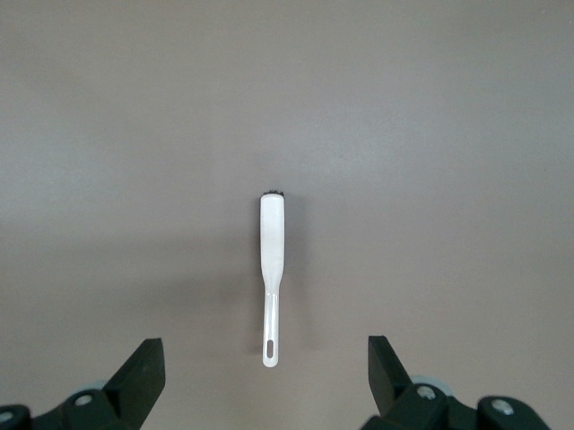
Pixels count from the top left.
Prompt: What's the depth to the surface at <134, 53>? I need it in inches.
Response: 23.0in, roughly.

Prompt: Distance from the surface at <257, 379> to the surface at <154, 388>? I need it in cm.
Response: approx 55.1cm

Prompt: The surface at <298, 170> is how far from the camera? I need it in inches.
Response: Close to 23.7in.

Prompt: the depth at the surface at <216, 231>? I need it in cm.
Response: Roughly 61.3cm.

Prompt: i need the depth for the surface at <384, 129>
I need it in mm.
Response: The depth is 593mm.

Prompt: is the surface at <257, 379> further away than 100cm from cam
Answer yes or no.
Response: No.

